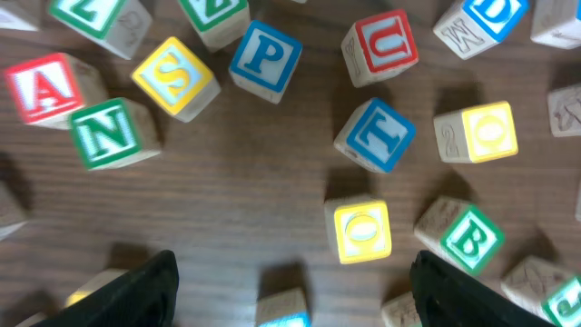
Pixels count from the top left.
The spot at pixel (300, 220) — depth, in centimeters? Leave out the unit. 18.8
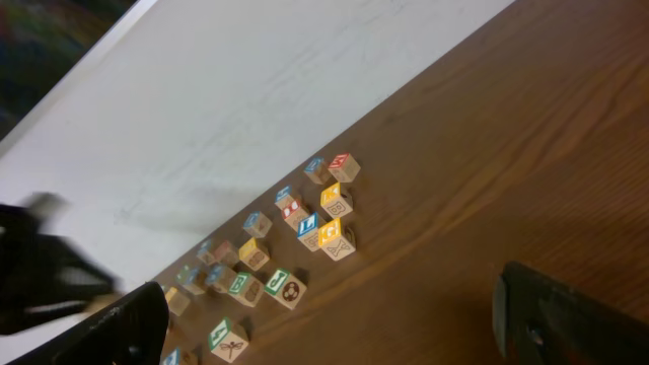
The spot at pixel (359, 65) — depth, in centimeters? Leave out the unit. 55.6
